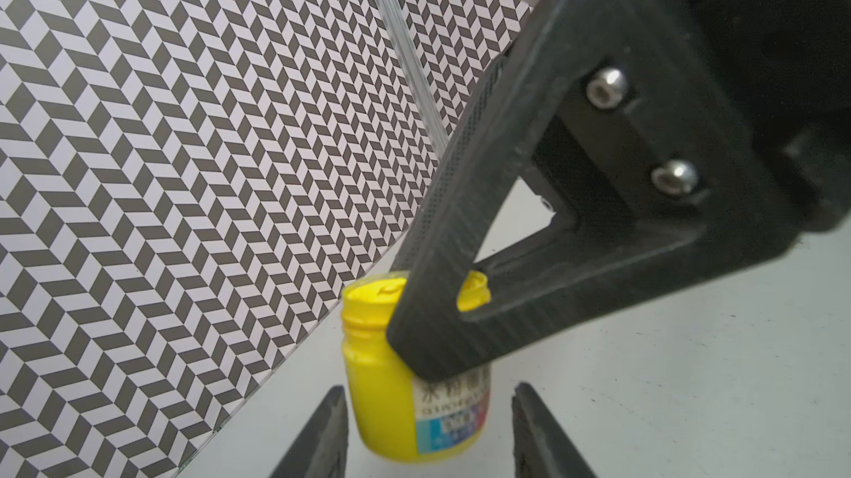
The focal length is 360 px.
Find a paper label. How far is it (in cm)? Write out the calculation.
Position in the image: (451, 404)
Edges: (415, 412), (487, 406)
Size in the image = √((487 − 415)² + (412 − 406)²) = 72 px
True size ≈ 1.8 cm
Distance from the camera = focal length × true size / size in the image = 360 × 1.8 / 72 = 9.0 cm
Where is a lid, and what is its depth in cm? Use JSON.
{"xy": [372, 295], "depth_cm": 8.6}
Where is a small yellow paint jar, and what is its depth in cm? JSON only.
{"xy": [419, 420], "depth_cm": 8.3}
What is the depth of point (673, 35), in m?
0.07
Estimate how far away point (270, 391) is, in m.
0.50
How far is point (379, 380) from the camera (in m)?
0.08
